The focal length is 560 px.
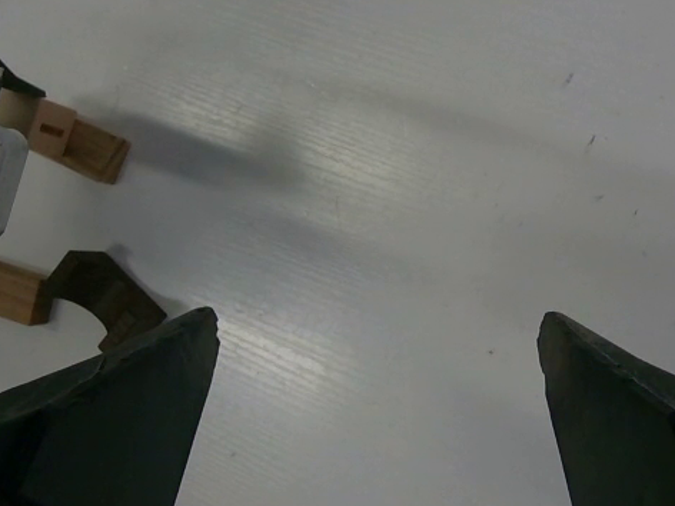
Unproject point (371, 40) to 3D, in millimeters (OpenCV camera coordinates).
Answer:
(19, -121, 318)

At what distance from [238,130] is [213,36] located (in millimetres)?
61

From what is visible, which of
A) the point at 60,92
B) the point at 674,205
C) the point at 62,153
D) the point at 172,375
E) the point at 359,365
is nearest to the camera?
the point at 172,375

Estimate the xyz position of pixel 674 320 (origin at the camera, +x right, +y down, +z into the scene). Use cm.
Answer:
(17.1, 3.5, 26.9)

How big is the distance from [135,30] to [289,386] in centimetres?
23.9

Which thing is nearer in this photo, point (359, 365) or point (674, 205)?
point (674, 205)

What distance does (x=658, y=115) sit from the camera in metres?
0.27

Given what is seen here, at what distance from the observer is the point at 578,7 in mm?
286

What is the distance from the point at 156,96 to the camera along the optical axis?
356 millimetres

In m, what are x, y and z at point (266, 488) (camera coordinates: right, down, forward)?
(-0.040, 0.136, 0.330)

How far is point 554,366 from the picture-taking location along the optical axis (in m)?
0.13

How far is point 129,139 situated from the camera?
361 millimetres

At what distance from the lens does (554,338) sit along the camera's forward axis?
0.427 ft

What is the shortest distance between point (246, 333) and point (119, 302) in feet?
0.25

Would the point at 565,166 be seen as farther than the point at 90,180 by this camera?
No

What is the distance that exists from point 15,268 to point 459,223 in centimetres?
27.9

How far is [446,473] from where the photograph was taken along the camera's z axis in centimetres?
30.1

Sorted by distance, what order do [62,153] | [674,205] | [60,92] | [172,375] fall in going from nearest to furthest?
[172,375] < [674,205] < [62,153] < [60,92]

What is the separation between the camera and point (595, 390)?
0.10 meters

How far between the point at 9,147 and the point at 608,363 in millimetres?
186

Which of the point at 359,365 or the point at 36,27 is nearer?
the point at 359,365

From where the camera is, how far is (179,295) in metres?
0.35

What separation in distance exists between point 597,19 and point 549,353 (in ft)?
0.74
